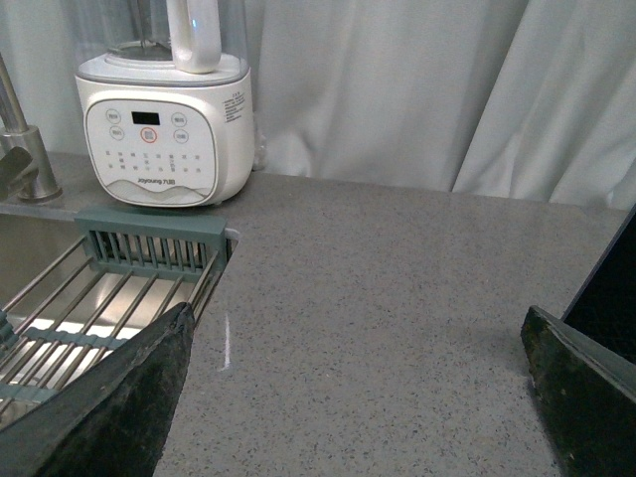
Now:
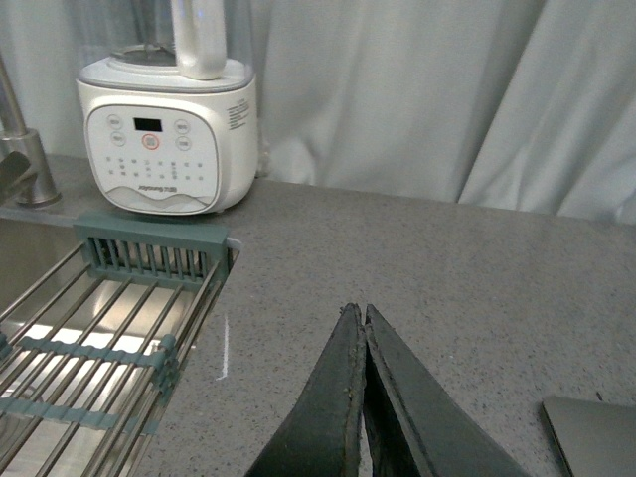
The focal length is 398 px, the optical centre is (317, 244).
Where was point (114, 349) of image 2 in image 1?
[118, 338]
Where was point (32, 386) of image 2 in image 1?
[36, 377]
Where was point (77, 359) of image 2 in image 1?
[81, 348]
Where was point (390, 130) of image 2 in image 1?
[383, 121]
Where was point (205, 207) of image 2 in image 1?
[203, 198]
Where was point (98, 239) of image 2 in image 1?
[99, 233]
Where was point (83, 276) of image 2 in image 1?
[85, 269]
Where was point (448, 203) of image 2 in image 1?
[442, 192]
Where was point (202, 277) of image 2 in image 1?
[201, 268]
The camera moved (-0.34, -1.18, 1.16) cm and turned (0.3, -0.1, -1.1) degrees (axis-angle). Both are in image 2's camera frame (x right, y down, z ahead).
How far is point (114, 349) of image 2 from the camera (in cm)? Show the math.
Same point in image 1: (118, 338)
Lens distortion: small
Without the rotation = (118, 338) rotated by (-0.3, 0.1, 1.1) degrees = (117, 336)
Disparity in y = 336 - 349 = -13 px
Pixels from centre = 336 - 244 = 92 px
Depth = (focal length × move down - pixels from centre × move ahead) / disparity = (398 × (-1.18) - 92 × 1.16) / (-13) = (-469.64 - 106.72) / (-13) = -576.36 / (-13) = 44.3 cm
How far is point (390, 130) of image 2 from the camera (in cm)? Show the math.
Same point in image 1: (383, 121)
Lens distortion: small
Without the rotation = (383, 121) rotated by (-0.3, 0.1, 1.1) degrees = (386, 125)
Disparity in y = 125 - 130 = -5 px, too small to triangulate
Depth by eye ≈ 58.3 cm
